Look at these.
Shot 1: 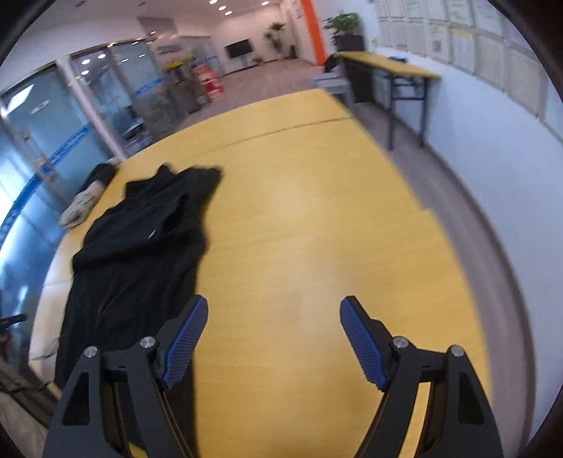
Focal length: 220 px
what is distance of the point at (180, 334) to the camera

About 8.0 centimeters.

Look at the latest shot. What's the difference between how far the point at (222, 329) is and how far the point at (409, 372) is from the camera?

About 23.6 centimeters.

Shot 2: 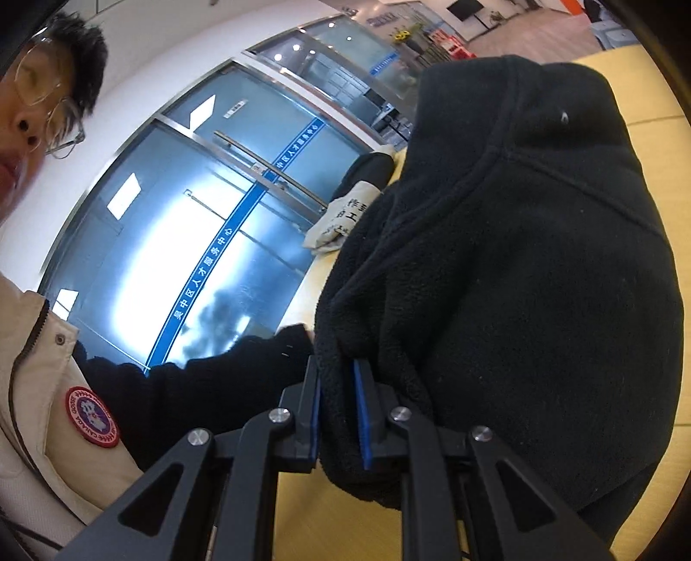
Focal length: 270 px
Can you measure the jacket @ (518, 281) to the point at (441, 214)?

About 5.8 centimeters.

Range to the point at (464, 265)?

About 12.7 centimeters.

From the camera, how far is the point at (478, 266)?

About 12.7 centimeters.

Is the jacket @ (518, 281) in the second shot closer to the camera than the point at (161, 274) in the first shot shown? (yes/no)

Yes.

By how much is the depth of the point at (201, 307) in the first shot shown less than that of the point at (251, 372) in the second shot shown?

12.0 centimeters.

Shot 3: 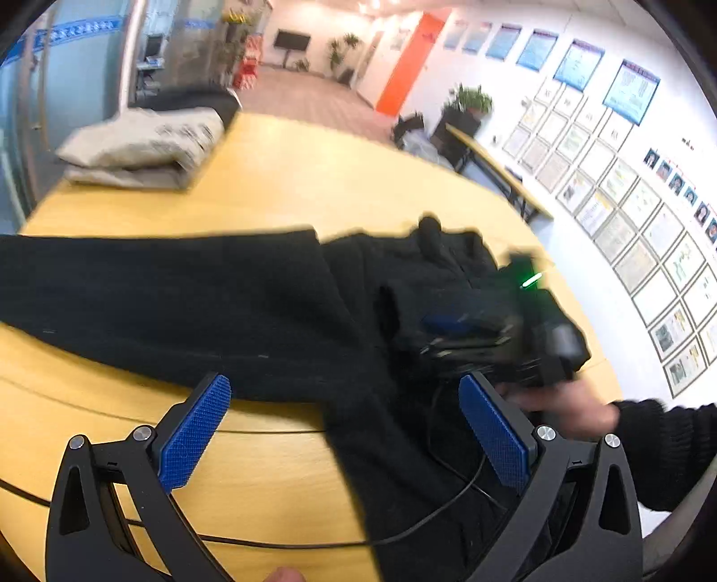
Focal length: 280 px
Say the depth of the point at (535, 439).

About 6.4 centimeters.

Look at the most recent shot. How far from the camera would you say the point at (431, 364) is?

About 23.9 centimeters.

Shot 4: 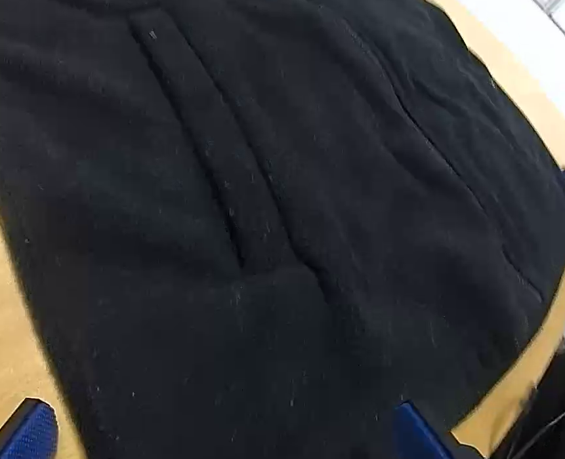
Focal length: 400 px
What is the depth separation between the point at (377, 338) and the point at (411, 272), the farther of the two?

About 3.5 centimeters.

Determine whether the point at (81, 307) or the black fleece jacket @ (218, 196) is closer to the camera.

The point at (81, 307).

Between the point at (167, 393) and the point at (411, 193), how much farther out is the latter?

About 11.0 centimeters.

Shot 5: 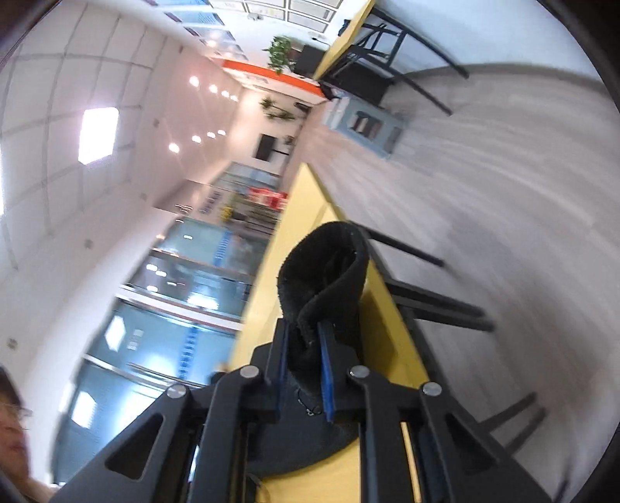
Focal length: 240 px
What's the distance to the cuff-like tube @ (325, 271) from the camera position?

About 15.3 centimeters.

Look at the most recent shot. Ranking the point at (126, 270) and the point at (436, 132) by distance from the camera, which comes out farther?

The point at (126, 270).

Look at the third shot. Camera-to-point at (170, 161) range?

About 32.5 centimeters.

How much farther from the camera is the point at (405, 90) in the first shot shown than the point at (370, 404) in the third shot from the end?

117.6 centimeters.

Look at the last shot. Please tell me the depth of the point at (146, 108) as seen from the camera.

About 257.6 centimeters.

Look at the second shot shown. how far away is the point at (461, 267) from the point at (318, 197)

About 204.2 centimeters.

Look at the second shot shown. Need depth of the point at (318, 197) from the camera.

About 201.0 centimeters.

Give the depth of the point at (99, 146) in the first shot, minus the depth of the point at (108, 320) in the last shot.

-41.2 centimeters.

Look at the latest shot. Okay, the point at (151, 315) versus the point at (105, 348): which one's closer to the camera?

The point at (105, 348).

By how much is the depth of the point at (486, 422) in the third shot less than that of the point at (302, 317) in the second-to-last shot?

7.1 centimeters.

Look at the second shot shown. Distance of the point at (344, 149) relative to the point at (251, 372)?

About 250.8 centimeters.

